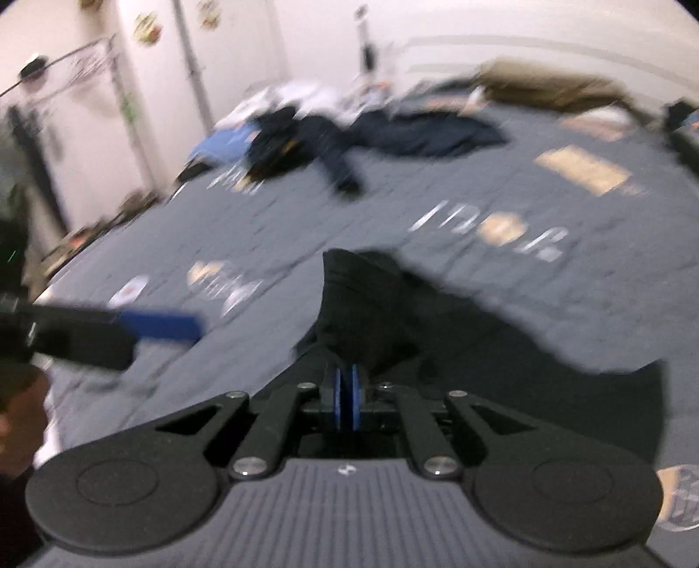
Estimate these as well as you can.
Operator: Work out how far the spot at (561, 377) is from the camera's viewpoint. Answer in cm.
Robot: ~20.2 centimetres.
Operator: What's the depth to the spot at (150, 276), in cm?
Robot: ~45.8 centimetres.
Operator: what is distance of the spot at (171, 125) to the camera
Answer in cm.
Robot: ~165.1 centimetres.
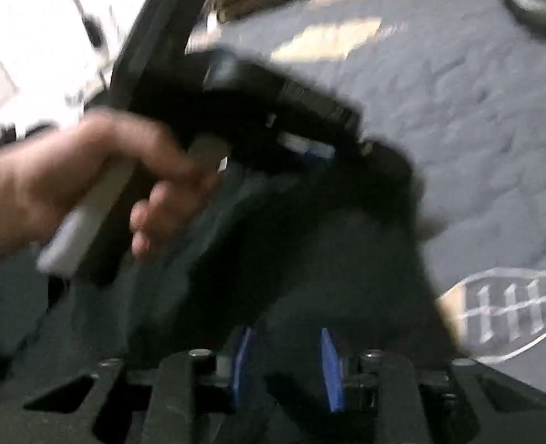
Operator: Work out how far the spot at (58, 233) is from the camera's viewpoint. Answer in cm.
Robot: ~21.3 centimetres.
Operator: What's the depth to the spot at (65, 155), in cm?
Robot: ~20.5 centimetres.
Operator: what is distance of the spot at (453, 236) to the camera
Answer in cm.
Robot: ~24.4 centimetres.
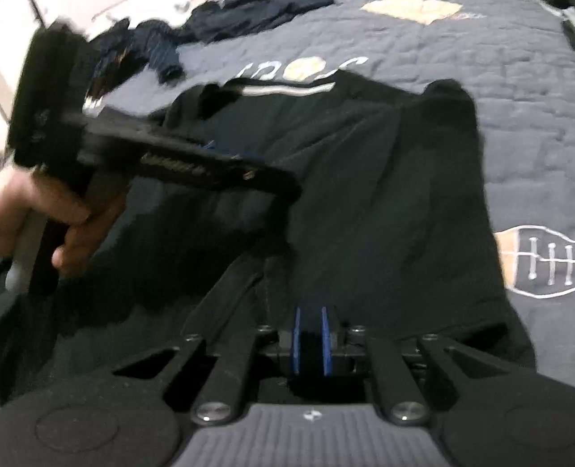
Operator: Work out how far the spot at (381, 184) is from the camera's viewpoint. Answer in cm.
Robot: ~22.5 centimetres.
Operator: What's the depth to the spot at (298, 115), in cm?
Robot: ~33.7 centimetres.
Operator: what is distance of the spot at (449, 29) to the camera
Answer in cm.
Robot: ~45.0 centimetres.
